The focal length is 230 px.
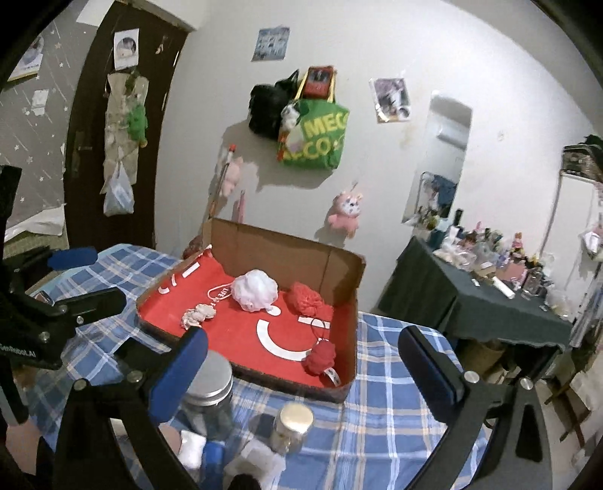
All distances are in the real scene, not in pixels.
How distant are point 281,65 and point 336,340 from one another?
146.1cm

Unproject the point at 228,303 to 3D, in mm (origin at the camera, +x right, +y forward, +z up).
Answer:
(-152, 453, -86)

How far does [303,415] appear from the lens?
0.20 m

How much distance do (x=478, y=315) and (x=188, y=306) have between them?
96.0 centimetres

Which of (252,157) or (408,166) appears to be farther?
(252,157)

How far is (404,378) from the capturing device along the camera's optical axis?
0.35 m

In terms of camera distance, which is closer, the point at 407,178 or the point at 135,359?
the point at 135,359

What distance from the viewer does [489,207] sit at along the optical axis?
111.0cm

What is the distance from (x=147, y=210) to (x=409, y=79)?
198.8 centimetres

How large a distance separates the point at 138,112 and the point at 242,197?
90.9 centimetres

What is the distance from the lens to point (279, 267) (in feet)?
1.69

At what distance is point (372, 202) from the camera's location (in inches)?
49.70

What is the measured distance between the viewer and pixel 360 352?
0.40 meters

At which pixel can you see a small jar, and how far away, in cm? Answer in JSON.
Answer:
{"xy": [291, 427], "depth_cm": 18.7}

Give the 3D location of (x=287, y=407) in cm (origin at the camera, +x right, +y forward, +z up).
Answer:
(-1.6, 20.8, -15.4)

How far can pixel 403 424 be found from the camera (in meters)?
0.27

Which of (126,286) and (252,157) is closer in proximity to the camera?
(126,286)

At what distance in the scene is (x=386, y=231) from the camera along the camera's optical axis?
131.5 cm
